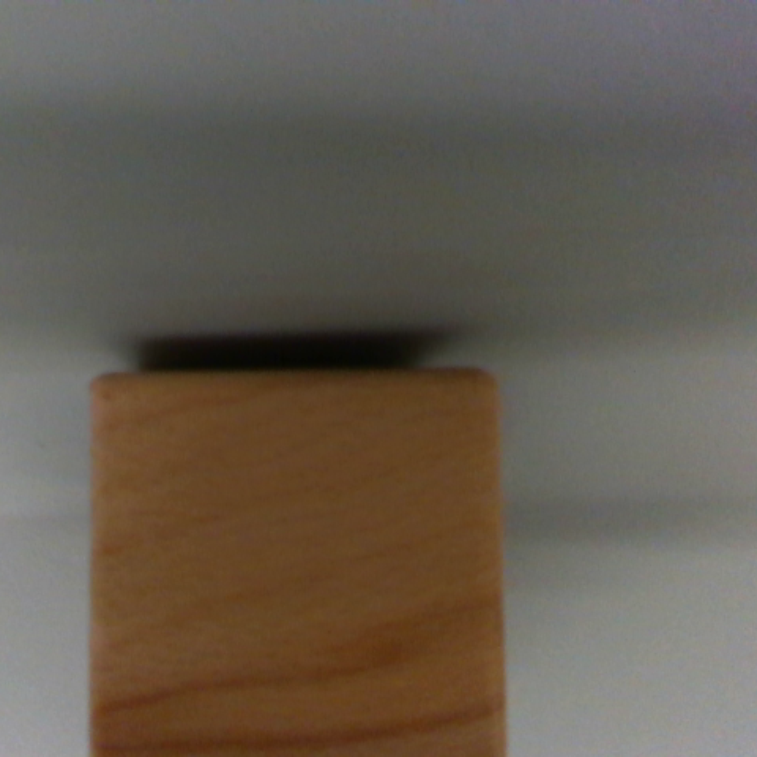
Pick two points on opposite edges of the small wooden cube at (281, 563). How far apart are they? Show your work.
Physical size ≈ 5.0 cm
Edges: (93, 563), (500, 563)
Size in the image = 500 - 93 = 407 px
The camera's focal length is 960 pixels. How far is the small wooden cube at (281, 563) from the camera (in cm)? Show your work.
Distance = focal length * physical size / size in the image = 960 * 5.0 / 407 = 11.8 cm
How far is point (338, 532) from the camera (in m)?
0.12
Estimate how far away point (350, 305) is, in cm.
15.4
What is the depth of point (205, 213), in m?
0.15
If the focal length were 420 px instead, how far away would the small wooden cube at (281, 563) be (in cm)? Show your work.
Distance = focal length * physical size / size in the image = 420 * 5.0 / 407 = 5.2 cm
